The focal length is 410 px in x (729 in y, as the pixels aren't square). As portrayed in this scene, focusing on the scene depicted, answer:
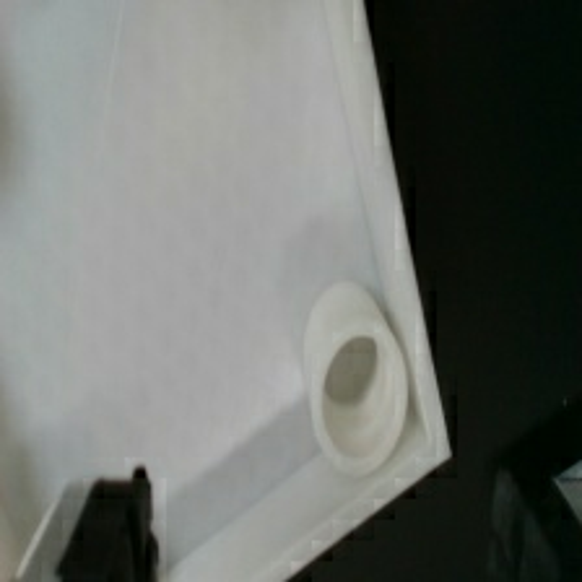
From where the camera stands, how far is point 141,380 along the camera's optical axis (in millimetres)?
153

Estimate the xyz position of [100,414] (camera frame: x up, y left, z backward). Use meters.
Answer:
(-0.027, 0.072, -0.153)

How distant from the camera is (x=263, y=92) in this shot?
14.3cm

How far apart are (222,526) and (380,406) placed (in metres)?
0.07

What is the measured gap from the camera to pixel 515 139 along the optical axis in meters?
0.16

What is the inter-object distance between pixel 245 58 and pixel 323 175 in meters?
0.04

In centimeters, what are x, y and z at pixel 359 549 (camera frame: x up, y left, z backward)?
(-6.5, -2.8, -18.0)

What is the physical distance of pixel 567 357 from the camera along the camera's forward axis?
6.98 inches

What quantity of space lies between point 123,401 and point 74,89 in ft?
0.21

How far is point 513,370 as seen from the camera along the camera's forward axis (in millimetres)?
175

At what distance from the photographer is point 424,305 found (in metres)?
0.17

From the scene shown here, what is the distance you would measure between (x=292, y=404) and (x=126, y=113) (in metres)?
0.09

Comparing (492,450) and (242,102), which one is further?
(492,450)

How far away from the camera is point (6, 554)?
0.492 ft

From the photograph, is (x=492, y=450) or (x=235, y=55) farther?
(x=492, y=450)

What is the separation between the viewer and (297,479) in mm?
164

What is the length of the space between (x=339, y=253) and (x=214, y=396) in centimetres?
5.7

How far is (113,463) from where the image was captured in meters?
0.16

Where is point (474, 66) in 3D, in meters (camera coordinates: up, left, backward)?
(0.046, -0.066, -0.152)
